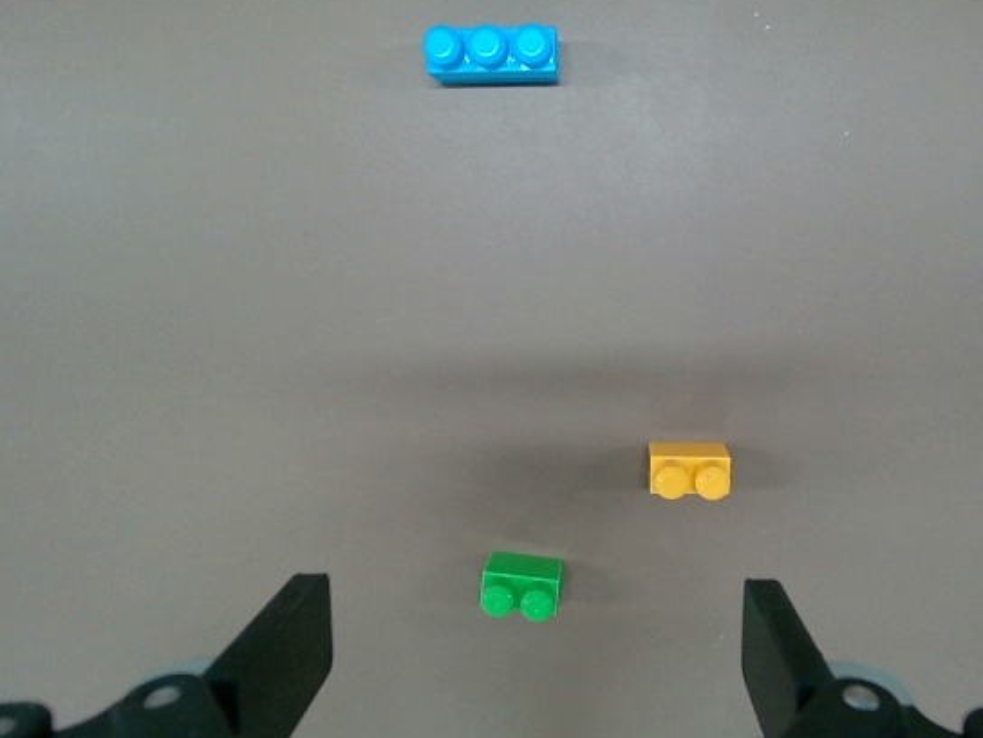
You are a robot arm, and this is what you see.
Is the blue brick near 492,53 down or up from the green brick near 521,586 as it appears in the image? up
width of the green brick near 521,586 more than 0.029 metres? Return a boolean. true
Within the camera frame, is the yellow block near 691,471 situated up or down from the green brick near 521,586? up
